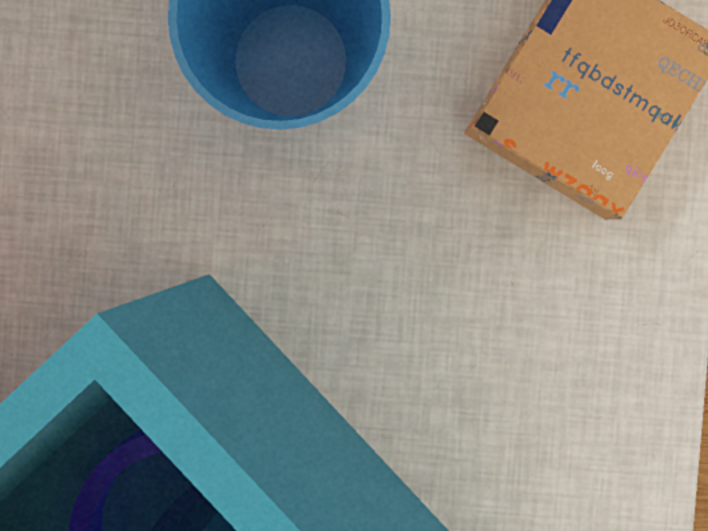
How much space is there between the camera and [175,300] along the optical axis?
0.342m

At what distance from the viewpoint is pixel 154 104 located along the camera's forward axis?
1.514ft

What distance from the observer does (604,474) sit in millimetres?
470

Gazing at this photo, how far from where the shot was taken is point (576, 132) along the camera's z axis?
1.430ft

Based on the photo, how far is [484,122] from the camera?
43.5cm

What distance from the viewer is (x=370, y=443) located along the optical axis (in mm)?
468

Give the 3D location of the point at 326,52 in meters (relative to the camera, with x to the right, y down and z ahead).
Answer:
(-0.012, -0.092, 0.458)

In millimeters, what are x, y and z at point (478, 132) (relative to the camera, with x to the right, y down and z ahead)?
(51, -55, 439)

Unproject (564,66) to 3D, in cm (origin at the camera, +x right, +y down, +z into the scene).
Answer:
(8.6, -8.1, 43.5)

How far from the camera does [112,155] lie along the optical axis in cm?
46.2

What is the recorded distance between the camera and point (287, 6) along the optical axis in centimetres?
45.7

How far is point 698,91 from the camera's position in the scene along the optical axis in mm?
436
